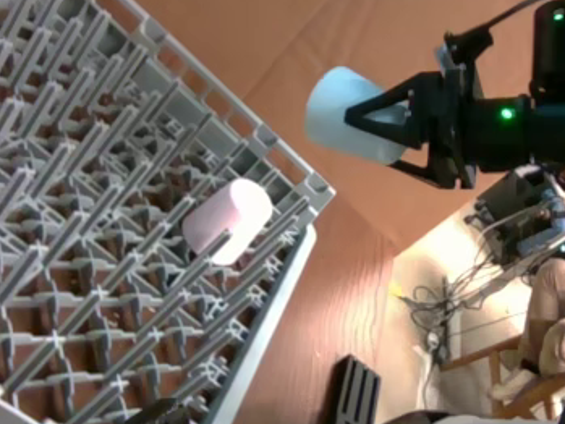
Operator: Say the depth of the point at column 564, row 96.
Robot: 15.3 in
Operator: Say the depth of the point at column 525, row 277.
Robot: 108.0 in
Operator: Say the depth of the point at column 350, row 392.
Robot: 25.2 in
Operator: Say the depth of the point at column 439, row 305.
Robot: 116.1 in
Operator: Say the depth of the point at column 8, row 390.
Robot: 16.8 in
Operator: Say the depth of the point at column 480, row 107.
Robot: 16.5 in
